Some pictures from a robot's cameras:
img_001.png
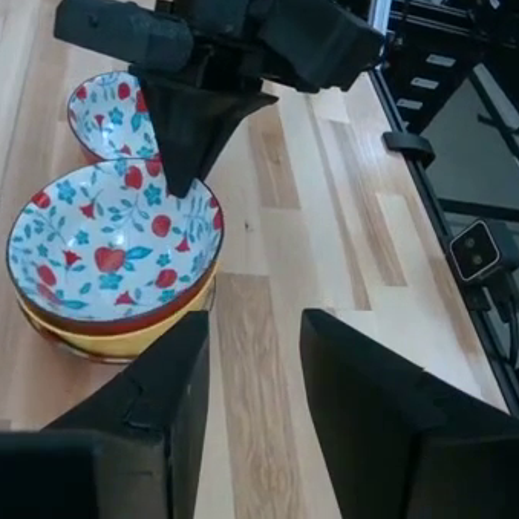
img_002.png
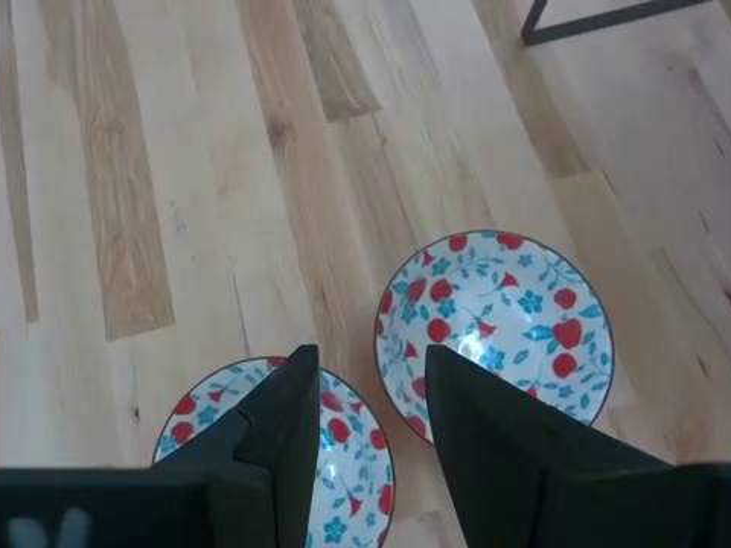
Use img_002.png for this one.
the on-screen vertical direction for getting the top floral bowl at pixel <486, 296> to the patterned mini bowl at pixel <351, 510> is down
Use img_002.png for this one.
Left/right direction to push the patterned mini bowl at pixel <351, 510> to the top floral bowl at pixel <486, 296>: right.
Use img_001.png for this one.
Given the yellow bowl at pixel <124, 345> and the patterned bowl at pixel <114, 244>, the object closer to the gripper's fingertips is the yellow bowl.
